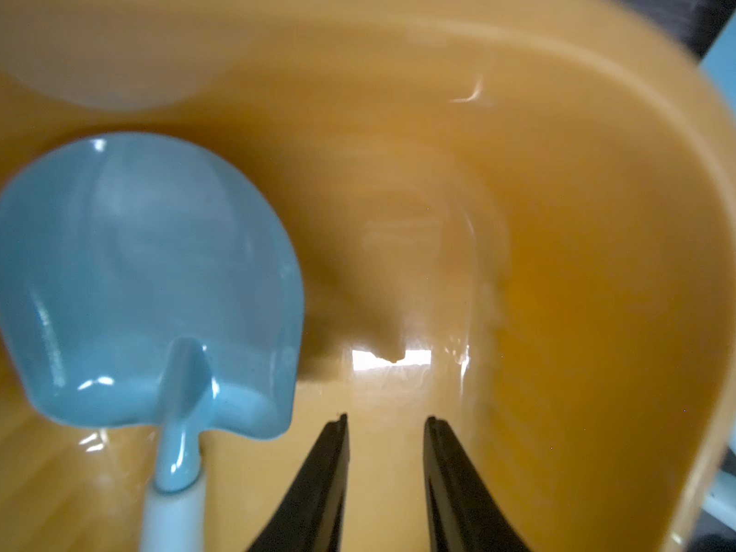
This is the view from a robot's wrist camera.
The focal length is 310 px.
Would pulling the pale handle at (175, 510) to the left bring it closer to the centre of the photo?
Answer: no
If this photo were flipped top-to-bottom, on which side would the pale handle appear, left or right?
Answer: left
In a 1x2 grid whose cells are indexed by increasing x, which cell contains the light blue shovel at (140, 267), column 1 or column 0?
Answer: column 0
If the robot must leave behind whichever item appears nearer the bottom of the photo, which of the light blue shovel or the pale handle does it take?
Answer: the light blue shovel
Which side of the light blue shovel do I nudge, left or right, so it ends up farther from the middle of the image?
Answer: right
